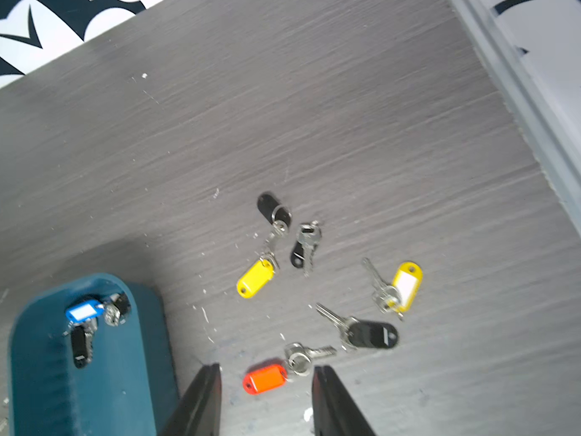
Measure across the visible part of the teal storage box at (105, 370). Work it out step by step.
Actual size: about 16.7 cm
Opposite edges: (10, 370), (172, 370)
Size in the image = 172 - 10 = 162 px
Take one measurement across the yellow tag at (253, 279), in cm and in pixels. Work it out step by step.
Actual size: about 5.1 cm
Opposite edges: (239, 294), (271, 262)
Size in the image = sqrt((271 - 239)^2 + (294 - 262)^2) = 45 px
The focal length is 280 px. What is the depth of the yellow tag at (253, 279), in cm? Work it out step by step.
Depth = focal length * actual size / size in the image = 280 * 5.1 / 45 = 31.7 cm
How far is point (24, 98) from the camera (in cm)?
50.4
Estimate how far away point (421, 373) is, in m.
0.27
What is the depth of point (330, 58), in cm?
36.3
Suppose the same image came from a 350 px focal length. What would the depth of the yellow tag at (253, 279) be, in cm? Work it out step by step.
Depth = focal length * actual size / size in the image = 350 * 5.1 / 45 = 39.7 cm
